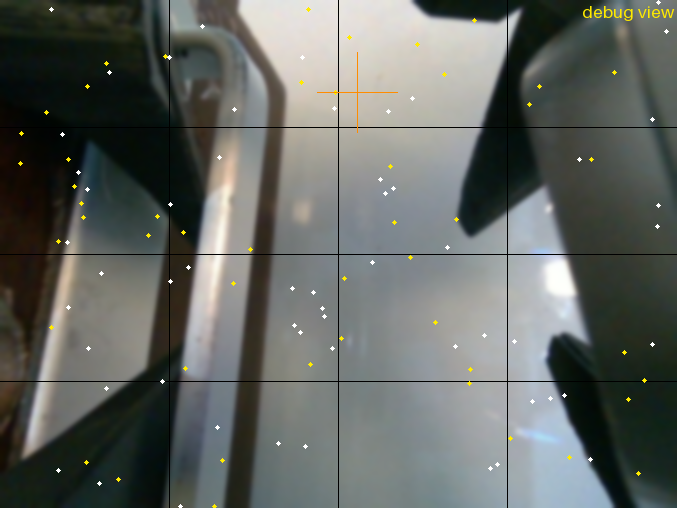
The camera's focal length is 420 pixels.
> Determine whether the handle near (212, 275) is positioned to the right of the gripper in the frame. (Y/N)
N
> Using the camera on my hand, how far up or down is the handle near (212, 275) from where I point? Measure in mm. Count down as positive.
-25
